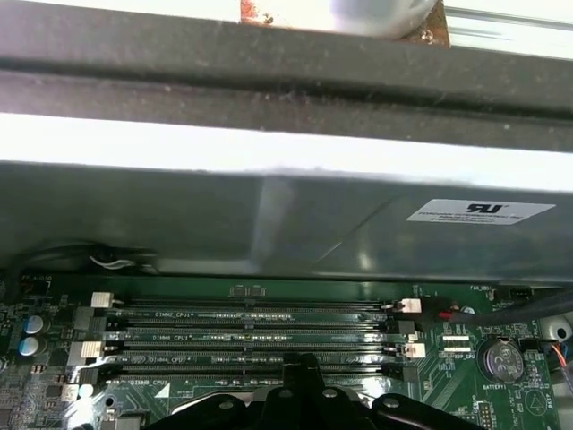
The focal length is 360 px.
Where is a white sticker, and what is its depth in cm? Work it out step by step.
Position in the image: (439, 210)
Opposite edges: (418, 209), (536, 214)
Span in the image = sqrt((536 - 418)^2 + (214 - 209)^2) = 118 px
Physical span ≈ 3.0 cm
Depth = focal length * physical span / span in the image = 360 * 3.0 / 118 = 9.2 cm
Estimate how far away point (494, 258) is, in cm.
13.2
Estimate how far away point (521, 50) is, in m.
0.283
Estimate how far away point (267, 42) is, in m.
0.040
